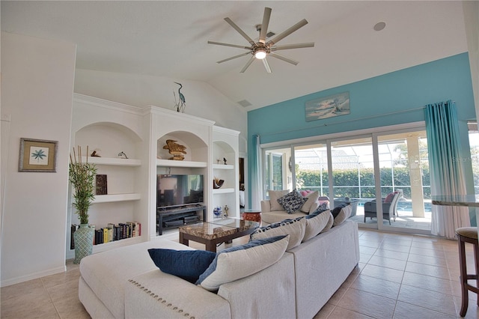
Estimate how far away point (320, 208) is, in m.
2.443
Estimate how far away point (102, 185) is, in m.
4.035
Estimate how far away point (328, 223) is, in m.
2.352
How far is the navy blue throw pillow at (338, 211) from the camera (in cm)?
263.7
